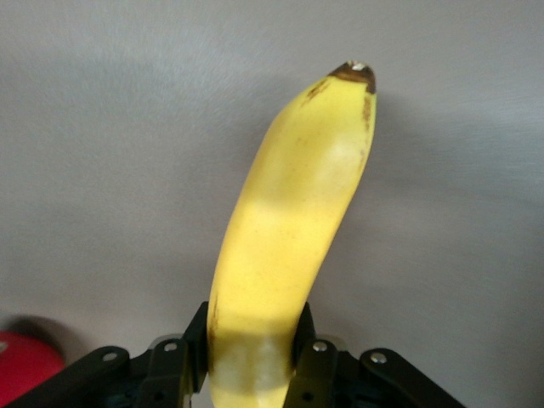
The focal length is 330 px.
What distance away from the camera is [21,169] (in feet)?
0.596

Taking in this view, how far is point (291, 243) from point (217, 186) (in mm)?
75

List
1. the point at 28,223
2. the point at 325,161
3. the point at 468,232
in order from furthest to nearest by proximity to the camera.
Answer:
1. the point at 28,223
2. the point at 468,232
3. the point at 325,161

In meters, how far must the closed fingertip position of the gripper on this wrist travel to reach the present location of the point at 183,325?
0.057

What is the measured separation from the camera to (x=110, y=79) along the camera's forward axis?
0.536 feet

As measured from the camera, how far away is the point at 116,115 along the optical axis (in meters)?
0.168

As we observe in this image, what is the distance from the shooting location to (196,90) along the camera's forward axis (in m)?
0.161

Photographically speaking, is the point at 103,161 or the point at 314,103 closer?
the point at 314,103

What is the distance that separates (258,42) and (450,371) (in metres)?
0.205

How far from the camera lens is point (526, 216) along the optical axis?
0.524ft

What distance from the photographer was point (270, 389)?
0.124 m

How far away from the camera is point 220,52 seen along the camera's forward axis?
0.155 m

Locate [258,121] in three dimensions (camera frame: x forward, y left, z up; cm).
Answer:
(16.1, 0.8, 4.2)

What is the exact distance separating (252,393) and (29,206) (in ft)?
0.535

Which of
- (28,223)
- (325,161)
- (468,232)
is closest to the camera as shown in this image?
(325,161)

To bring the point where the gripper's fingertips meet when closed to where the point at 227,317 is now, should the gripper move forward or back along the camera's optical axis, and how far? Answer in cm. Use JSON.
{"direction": "back", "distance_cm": 4.4}

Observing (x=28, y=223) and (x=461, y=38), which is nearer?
(x=461, y=38)

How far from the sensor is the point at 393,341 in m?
0.186

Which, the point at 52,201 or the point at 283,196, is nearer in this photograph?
the point at 283,196

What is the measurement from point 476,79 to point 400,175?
0.173 ft

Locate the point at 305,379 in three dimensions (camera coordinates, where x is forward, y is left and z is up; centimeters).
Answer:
(9.2, -0.9, -4.8)

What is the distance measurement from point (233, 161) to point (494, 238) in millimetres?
137

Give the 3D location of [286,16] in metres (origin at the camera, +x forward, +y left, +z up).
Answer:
(0.147, -0.005, 0.086)

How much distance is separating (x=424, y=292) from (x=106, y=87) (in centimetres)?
19.7

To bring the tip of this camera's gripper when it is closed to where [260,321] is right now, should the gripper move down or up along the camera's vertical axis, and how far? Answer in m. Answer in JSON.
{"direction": "up", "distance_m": 0.022}

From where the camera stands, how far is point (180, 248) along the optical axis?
7.26 inches

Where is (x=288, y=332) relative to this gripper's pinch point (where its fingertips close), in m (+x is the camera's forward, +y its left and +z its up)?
(-0.042, -0.015, 0.016)
